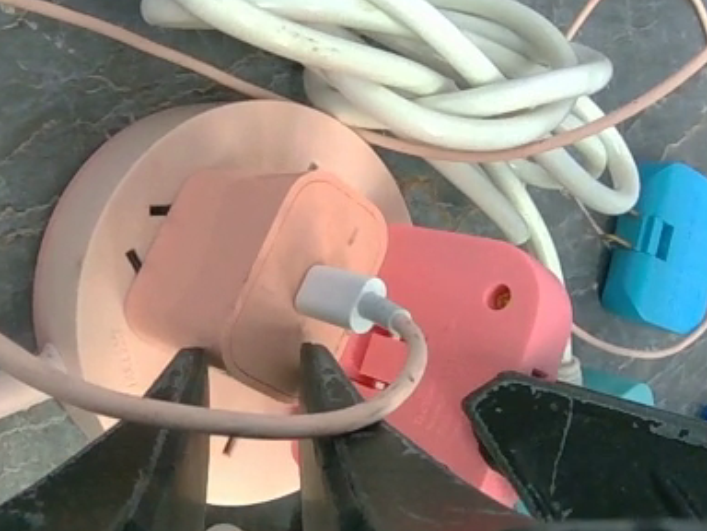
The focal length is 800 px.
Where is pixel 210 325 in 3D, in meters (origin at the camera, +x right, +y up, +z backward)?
(-0.026, -0.011, -0.141)

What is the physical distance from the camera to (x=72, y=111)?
186mm

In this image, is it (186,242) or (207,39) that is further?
(207,39)

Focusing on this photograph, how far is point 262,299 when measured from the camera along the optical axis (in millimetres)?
141

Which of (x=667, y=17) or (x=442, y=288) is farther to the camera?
(x=667, y=17)

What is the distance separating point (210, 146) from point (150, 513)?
0.116 meters

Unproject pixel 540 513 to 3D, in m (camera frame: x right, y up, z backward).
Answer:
(0.036, -0.048, -0.160)

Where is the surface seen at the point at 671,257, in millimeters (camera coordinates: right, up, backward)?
(126, 3, -335)

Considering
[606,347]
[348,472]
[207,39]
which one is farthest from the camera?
[606,347]

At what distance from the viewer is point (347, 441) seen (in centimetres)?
9.8

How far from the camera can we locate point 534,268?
0.532ft

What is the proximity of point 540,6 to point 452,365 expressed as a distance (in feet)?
0.578

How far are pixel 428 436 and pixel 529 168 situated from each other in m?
0.094

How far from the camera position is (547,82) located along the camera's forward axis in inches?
7.46

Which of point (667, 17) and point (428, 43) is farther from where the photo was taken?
point (667, 17)

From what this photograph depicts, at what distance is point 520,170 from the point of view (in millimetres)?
232

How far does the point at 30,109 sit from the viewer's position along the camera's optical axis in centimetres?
18.0

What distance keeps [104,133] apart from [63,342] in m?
0.055

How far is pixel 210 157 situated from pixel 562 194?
17.3 cm

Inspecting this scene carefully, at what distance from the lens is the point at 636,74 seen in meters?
0.334

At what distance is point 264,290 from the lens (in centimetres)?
14.1

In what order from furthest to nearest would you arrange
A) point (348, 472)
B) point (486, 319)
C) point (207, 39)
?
point (207, 39) > point (486, 319) > point (348, 472)

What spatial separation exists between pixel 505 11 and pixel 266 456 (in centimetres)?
12.8
